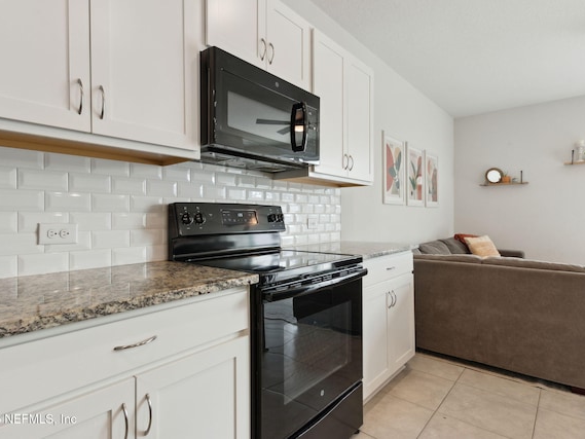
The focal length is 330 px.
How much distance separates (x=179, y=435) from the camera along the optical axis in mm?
977

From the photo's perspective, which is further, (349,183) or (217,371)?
(349,183)

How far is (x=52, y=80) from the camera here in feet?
3.27

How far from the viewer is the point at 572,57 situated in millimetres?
3279

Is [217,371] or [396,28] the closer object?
[217,371]

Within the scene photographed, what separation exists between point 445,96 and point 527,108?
4.64 feet

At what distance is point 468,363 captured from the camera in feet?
8.58

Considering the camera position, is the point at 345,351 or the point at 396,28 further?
the point at 396,28

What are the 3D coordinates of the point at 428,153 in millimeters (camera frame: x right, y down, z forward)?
(1841, -892, 4418)

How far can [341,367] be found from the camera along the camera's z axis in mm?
1636

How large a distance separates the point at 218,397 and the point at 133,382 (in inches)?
12.5

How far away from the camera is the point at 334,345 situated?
5.27 ft

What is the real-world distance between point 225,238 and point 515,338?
221 cm

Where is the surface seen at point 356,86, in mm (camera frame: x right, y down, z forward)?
(460, -959, 2353)

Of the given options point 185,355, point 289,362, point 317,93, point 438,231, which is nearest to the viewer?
point 185,355

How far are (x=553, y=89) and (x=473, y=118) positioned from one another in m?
1.13

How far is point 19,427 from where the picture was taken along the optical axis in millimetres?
695

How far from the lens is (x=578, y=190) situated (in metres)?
4.37

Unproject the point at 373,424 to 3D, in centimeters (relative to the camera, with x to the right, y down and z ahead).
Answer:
(47, 118, 187)

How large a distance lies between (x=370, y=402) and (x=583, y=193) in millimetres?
4330

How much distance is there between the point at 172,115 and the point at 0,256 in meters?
0.78

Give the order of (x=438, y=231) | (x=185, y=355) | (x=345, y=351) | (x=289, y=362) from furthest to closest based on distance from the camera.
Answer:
(x=438, y=231) → (x=345, y=351) → (x=289, y=362) → (x=185, y=355)

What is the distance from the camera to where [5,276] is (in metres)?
1.12
